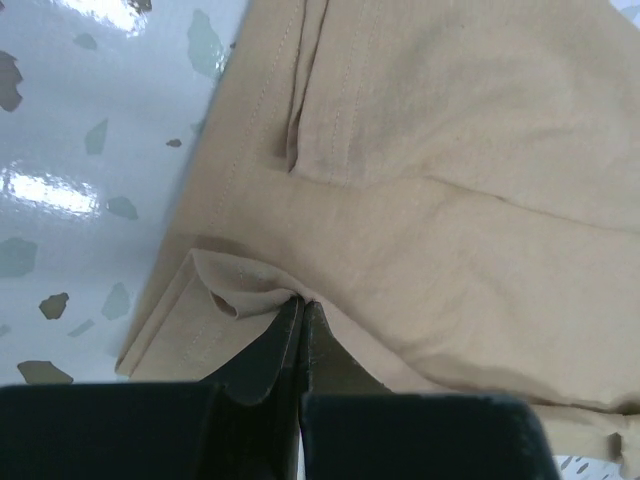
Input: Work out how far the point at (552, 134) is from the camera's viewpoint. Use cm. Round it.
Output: 20 centimeters
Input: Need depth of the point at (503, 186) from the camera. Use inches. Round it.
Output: 8 inches
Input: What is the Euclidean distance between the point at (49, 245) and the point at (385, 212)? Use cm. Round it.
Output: 14 centimeters
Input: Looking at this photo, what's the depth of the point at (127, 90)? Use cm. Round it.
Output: 13 centimeters
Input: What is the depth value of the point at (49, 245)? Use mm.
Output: 141 millimeters
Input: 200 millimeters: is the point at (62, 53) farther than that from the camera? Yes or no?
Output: no
